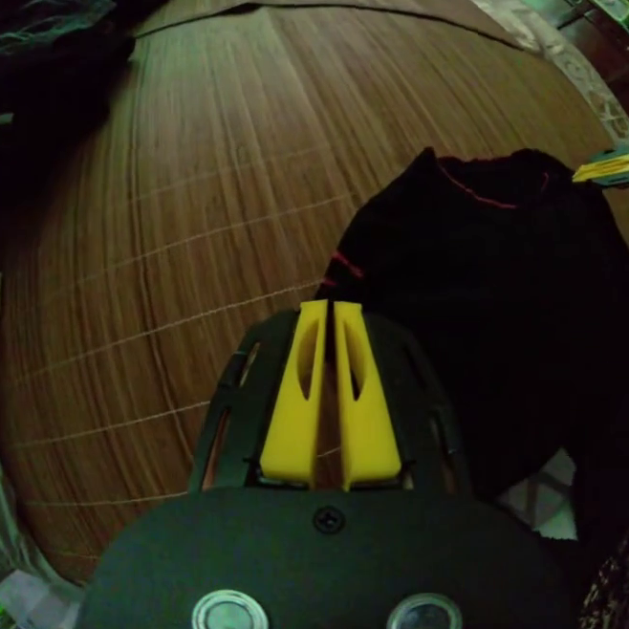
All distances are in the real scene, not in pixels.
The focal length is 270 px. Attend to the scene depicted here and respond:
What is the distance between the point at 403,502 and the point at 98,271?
0.255 m

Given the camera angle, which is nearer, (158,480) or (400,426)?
(400,426)

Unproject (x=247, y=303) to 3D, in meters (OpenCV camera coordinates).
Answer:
(-0.050, -0.008, 0.195)

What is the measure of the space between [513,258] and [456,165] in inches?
4.49

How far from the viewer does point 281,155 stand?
0.705 feet

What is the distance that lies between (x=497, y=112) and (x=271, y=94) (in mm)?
319

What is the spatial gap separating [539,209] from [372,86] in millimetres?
246

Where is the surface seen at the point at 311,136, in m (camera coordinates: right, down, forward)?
(-0.005, -0.167, 0.221)

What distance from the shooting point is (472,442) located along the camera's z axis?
18.4cm

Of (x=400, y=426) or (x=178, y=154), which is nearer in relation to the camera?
(x=400, y=426)

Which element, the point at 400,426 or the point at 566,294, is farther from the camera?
the point at 566,294

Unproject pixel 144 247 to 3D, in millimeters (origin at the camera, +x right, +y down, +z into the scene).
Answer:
(-139, -54, 191)

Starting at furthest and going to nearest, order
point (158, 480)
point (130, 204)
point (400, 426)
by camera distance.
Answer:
point (130, 204), point (158, 480), point (400, 426)

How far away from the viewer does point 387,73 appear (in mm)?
247

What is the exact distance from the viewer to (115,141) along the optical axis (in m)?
0.199

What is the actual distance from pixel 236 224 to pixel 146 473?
8.31 inches

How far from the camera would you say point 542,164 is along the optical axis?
0.250 metres

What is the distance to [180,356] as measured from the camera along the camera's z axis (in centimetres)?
18.4

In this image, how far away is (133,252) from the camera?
190 millimetres

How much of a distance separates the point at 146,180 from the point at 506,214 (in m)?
0.356

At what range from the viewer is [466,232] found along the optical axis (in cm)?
21.7

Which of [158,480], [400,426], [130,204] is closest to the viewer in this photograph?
[400,426]

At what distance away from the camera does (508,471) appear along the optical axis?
0.188 metres
